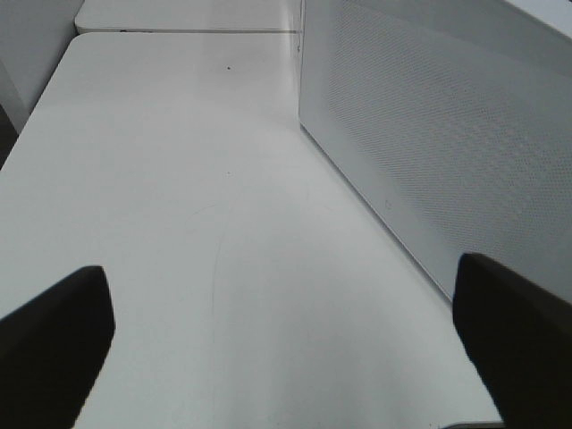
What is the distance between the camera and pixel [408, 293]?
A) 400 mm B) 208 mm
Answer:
A)
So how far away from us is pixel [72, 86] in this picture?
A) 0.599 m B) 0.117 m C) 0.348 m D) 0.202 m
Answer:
A)
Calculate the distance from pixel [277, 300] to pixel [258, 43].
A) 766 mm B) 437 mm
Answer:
B)
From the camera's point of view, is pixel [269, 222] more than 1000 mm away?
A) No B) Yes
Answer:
A)
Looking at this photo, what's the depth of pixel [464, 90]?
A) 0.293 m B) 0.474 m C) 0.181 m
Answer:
A)
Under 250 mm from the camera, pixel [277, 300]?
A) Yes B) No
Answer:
B)
